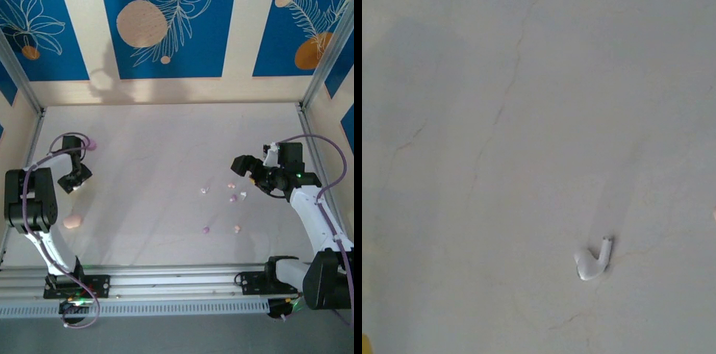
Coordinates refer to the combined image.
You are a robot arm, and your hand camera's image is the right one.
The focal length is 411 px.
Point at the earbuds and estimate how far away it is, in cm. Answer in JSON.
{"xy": [593, 260], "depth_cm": 27.4}
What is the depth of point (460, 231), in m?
0.38
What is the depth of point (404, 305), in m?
0.45
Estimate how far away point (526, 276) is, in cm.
32.2
